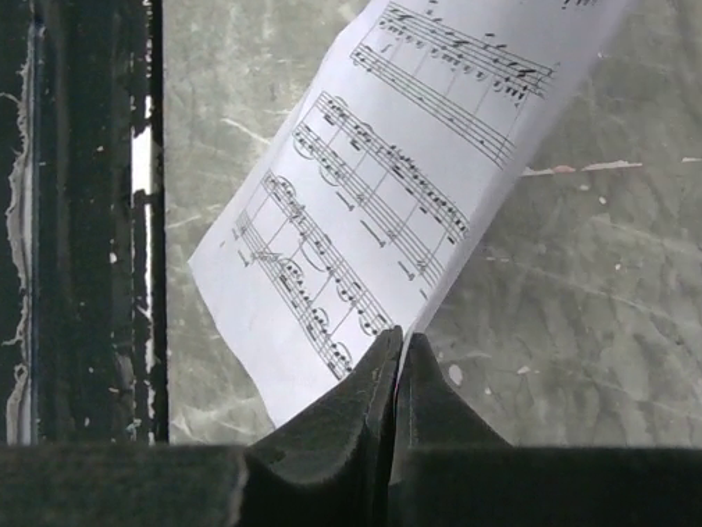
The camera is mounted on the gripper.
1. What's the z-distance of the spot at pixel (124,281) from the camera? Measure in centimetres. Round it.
I'd estimate 30 cm.
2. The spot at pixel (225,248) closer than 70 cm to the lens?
Yep.
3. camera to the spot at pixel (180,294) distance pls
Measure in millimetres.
Looks like 293 mm.
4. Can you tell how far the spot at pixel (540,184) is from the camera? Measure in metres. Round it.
Looks like 0.25 m.
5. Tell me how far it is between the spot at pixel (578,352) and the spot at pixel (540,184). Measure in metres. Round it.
Around 0.07 m.
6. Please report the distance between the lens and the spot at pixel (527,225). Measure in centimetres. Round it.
25 cm.
